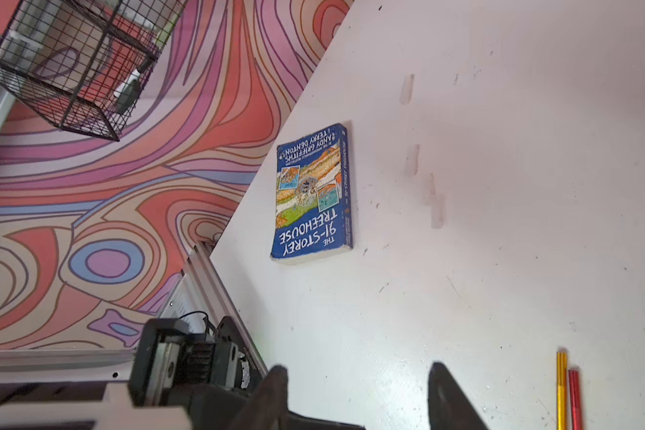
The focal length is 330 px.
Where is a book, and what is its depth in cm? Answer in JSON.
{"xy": [314, 208], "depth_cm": 51.5}
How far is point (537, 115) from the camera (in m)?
0.39
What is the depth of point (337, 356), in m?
0.45
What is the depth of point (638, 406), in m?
0.27
